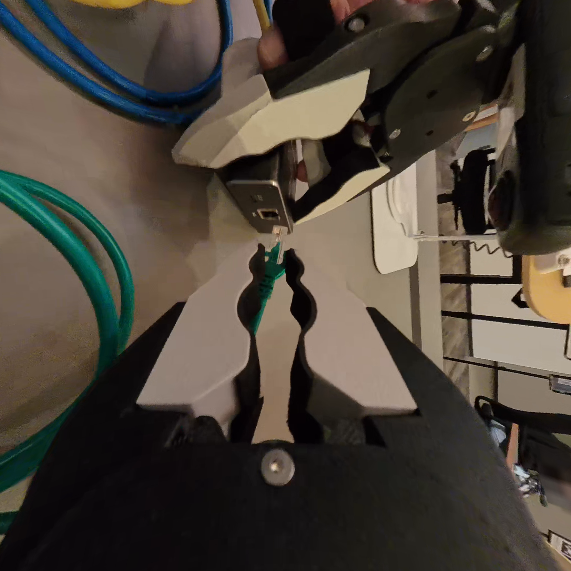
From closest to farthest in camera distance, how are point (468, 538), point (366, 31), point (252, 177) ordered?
point (468, 538), point (366, 31), point (252, 177)

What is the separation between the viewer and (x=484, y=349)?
14.071 feet

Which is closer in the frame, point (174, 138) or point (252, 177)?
point (252, 177)

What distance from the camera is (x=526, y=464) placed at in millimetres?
2267

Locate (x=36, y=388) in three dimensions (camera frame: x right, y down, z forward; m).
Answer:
(-0.113, 0.046, 0.123)

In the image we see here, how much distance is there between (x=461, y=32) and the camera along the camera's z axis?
0.106 m

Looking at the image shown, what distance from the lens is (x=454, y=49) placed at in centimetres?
10.7

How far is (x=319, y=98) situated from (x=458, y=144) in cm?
413.1

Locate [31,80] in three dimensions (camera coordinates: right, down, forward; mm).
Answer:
(-113, -91, 115)

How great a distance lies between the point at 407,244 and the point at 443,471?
0.444 metres

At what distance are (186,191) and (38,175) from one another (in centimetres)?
7.3

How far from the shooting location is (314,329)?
8.5cm

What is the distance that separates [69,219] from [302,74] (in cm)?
12.2

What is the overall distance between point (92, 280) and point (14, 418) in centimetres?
8.8

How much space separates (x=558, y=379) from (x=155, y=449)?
11.253 feet

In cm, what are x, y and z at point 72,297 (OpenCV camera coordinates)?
(-10.4, 0.5, 13.1)

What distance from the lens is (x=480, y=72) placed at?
122 millimetres

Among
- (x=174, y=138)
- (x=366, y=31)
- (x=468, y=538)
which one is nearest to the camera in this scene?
(x=468, y=538)

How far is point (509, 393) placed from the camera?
499.5 centimetres

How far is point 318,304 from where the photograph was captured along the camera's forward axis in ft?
0.313

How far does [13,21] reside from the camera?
0.105 meters

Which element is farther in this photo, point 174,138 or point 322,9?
point 174,138

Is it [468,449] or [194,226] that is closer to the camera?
[468,449]
